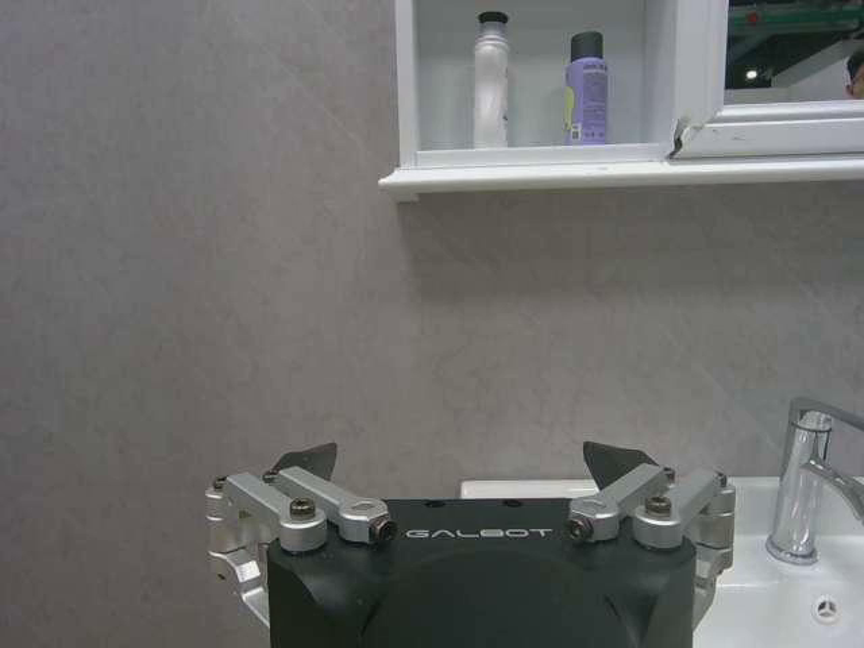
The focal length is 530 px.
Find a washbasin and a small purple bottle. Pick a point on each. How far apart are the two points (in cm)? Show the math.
Washbasin: at (772, 604), depth ~ 58.2 cm
Small purple bottle: at (586, 77), depth ~ 55.7 cm
Gap across the image ~ 60.8 cm
Depth gap = 58.2 - 55.7 = 2.5 cm
Straight-line distance = sqrt(gap across the image**2 + depth gap**2) = sqrt(60.8**2 + 2.5**2) = 60.9 cm
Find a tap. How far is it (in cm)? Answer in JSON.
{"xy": [805, 471], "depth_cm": 59.3}
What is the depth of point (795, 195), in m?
0.63
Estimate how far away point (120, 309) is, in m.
0.70
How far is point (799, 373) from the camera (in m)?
0.67
